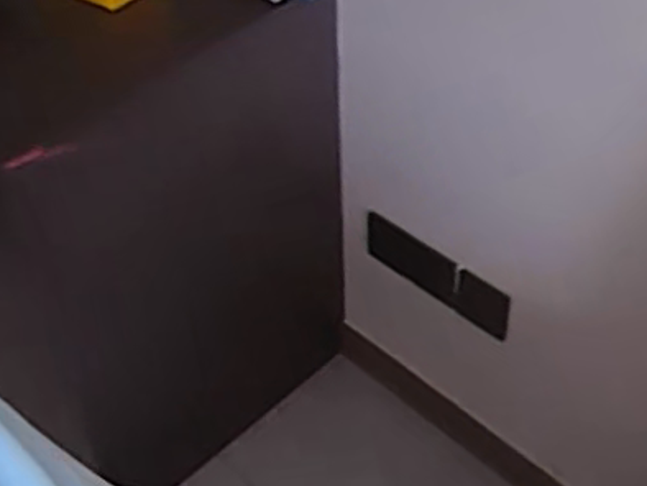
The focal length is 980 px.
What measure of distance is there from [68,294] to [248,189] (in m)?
0.388

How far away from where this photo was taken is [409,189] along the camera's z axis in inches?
55.42

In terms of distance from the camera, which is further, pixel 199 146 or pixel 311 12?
pixel 199 146

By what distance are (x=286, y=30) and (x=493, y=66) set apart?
0.884 ft

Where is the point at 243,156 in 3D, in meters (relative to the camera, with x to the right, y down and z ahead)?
(-0.122, -0.132, 1.492)

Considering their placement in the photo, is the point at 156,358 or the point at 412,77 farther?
the point at 156,358

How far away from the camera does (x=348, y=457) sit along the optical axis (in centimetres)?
169.5

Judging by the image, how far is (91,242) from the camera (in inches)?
63.64

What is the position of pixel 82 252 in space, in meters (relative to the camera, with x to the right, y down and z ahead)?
(-0.405, 0.015, 1.629)

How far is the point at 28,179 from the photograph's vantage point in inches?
59.73

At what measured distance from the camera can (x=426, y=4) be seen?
118.1cm

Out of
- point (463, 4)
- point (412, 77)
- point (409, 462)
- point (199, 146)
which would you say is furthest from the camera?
point (409, 462)

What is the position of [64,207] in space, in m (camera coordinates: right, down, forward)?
(-0.419, -0.057, 1.565)

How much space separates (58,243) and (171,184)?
0.233 m

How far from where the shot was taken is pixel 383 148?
1.402 meters

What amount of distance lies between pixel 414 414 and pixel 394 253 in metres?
0.325

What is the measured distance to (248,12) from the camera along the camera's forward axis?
1.242m

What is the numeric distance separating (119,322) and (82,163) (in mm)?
332

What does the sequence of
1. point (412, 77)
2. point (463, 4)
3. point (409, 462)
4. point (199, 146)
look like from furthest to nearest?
1. point (409, 462)
2. point (199, 146)
3. point (412, 77)
4. point (463, 4)

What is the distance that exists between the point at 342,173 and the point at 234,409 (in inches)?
20.84

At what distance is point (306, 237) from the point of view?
5.277ft

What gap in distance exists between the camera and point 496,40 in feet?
3.770

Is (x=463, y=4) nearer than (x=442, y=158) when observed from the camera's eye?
Yes
